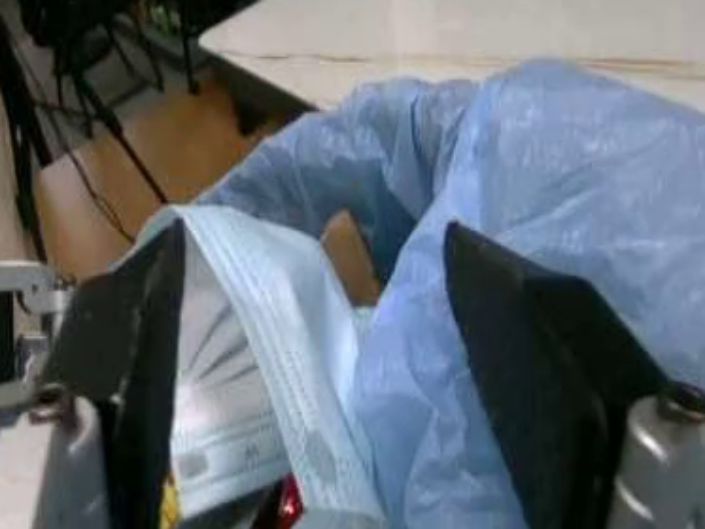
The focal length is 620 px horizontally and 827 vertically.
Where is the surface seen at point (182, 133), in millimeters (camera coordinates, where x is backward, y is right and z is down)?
(-2548, -729, -424)

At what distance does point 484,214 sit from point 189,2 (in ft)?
8.291

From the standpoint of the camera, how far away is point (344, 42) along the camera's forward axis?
685 mm

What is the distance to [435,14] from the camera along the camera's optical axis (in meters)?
0.675

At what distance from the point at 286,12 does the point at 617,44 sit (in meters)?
0.415

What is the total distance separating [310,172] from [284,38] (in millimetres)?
538

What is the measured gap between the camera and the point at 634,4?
23.02 inches

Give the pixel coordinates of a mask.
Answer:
(280,375)

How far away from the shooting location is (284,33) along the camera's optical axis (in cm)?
75.3

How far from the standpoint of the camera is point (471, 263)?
0.130 m

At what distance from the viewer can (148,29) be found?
3.228 metres

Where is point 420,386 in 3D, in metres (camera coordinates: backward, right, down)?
(-0.147, 0.015, 0.021)

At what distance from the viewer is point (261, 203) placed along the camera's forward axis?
0.809 ft

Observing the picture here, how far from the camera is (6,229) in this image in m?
1.266

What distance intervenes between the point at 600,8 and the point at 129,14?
120.25 inches
